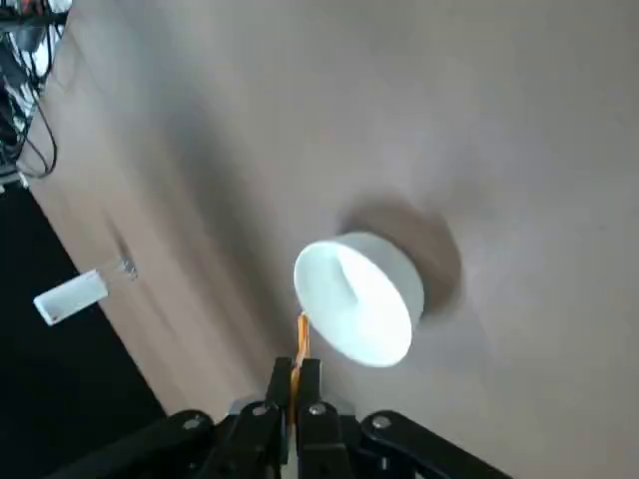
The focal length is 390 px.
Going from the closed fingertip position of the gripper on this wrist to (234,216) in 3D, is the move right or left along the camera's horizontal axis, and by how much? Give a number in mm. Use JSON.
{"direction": "left", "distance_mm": 94}

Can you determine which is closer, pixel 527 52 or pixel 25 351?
pixel 527 52

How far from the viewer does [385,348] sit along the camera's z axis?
1.074 feet

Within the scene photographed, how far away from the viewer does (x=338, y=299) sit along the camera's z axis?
1.217 ft

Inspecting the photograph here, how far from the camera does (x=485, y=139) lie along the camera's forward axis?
232 mm

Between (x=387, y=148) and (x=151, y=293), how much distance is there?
2.250 ft

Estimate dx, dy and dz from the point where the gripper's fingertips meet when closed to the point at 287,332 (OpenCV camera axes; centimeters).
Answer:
(-3.5, 6.4, 34.6)

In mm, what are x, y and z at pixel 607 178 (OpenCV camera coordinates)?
(150, -33, 201)

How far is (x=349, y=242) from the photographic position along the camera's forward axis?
11.64 inches

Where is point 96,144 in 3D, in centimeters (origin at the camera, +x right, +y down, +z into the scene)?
(-37.2, -16.1, 63.6)

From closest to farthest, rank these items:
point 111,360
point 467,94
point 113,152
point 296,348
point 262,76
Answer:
point 467,94, point 262,76, point 296,348, point 113,152, point 111,360

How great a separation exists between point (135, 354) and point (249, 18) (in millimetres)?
1174

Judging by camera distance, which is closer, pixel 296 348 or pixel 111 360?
pixel 296 348

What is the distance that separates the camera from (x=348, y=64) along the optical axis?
0.881 ft

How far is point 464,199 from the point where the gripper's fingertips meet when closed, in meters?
0.17

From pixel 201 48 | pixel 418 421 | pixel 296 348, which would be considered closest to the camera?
pixel 201 48

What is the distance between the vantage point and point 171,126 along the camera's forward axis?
457mm

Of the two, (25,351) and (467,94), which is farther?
(25,351)

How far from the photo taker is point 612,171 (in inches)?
7.80

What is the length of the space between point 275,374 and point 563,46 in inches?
8.01

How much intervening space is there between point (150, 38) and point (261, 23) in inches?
6.89

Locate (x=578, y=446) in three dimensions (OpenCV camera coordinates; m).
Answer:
(0.194, 0.155, 0.289)

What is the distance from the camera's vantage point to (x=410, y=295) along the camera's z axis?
290 millimetres

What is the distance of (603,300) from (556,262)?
0.109 ft

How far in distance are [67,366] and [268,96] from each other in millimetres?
1215

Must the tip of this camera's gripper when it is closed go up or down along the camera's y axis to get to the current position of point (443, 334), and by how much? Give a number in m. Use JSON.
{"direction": "down", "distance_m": 0.025}

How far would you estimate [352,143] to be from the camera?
11.69 inches
